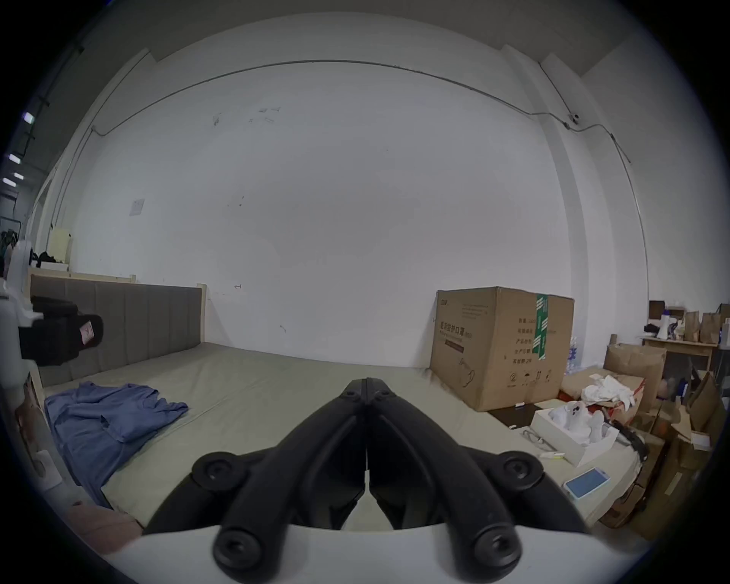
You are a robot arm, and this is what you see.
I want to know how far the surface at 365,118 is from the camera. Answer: roughly 4.3 ft
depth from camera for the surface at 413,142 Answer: roughly 4.3 ft
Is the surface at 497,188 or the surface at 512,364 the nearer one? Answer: the surface at 512,364
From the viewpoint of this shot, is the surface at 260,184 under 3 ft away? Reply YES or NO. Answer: NO
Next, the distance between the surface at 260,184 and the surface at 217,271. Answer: roughly 2.1 ft
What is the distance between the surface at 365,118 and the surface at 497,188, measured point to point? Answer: roughly 3.8 ft
